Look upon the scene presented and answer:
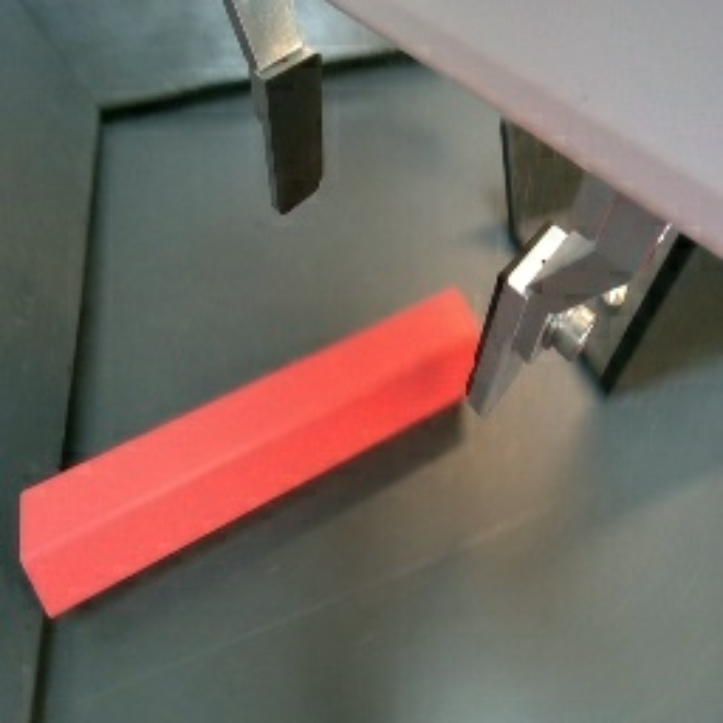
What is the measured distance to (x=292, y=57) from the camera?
0.467ft

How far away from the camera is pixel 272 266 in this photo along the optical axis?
0.216 m

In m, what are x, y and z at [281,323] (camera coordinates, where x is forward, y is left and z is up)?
(0.199, 0.032, 0.014)

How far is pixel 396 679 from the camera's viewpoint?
0.133 meters

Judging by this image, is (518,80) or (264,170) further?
(264,170)

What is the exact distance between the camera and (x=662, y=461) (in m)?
0.167

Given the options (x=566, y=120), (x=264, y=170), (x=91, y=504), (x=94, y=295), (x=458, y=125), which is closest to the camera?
(x=566, y=120)

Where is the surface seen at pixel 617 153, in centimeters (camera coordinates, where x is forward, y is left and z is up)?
(6.1, -3.7, 2.2)

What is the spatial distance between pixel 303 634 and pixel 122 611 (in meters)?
0.059

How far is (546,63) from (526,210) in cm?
16.9

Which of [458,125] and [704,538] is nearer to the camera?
[704,538]

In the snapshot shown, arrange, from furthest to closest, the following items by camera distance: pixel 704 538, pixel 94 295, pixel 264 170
pixel 264 170
pixel 94 295
pixel 704 538

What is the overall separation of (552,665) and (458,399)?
0.076 meters

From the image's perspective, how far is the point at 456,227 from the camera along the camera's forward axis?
230 millimetres

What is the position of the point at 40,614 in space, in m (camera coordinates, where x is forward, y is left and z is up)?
(0.133, 0.095, -0.057)

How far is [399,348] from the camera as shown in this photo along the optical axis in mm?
154

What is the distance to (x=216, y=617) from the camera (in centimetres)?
14.0

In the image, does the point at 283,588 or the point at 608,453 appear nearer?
the point at 283,588

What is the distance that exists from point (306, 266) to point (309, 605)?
0.120 m

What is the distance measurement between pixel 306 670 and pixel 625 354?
0.463 ft

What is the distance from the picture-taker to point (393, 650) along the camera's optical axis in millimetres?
136

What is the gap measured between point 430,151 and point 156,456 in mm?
202

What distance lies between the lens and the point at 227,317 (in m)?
0.200
